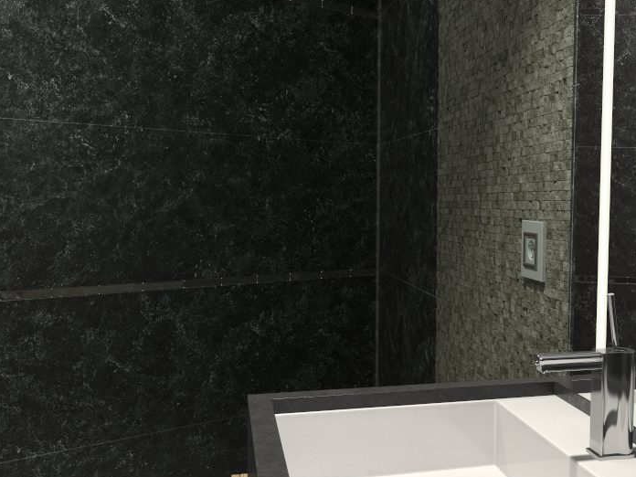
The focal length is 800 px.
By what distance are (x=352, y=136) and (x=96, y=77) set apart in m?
1.05

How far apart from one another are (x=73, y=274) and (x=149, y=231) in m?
0.29

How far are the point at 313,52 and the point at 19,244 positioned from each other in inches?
52.3

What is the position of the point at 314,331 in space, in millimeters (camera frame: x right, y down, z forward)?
(-10, 392, 3449)

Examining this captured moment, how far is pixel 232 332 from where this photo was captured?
10.6 ft

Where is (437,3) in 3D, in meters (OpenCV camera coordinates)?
(0.38, -0.76, 2.57)

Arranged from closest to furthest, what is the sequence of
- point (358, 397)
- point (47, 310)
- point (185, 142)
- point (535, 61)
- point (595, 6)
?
point (595, 6) < point (358, 397) < point (535, 61) < point (47, 310) < point (185, 142)

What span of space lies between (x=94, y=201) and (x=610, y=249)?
2.09 meters

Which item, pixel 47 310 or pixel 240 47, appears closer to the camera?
pixel 47 310

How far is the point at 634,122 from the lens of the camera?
46.3 inches

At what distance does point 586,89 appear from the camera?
135cm

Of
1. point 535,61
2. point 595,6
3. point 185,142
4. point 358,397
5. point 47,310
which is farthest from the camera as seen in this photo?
point 185,142

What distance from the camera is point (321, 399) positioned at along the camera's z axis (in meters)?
1.44

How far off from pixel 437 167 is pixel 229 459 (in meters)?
1.48

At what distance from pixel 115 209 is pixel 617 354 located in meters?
2.20

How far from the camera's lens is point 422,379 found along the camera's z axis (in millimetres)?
2776

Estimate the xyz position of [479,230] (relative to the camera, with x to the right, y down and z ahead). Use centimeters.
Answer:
(43, -2, 211)

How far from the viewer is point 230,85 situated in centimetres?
319

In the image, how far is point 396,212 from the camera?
3219 millimetres

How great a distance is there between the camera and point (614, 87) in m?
1.24

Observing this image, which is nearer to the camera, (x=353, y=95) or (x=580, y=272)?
(x=580, y=272)

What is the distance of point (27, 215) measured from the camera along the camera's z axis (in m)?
2.84

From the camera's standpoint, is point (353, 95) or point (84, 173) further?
point (353, 95)
